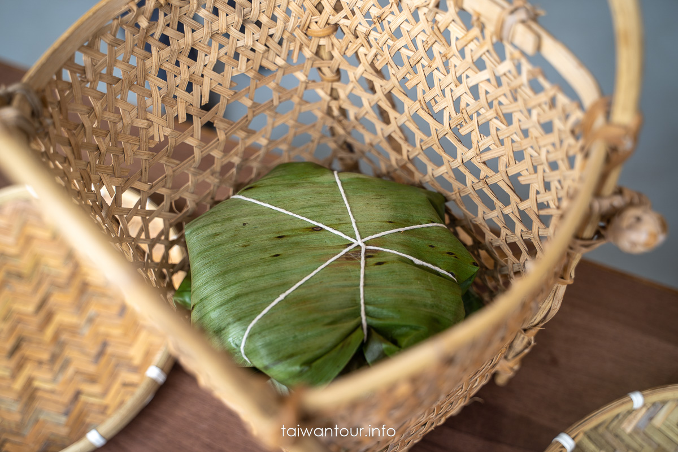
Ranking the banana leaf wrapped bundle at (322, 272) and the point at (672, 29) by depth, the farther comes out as the point at (672, 29).
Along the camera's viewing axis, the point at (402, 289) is 33 centimetres out.
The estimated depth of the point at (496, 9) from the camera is 29 centimetres.
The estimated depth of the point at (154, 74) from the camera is 36 centimetres.
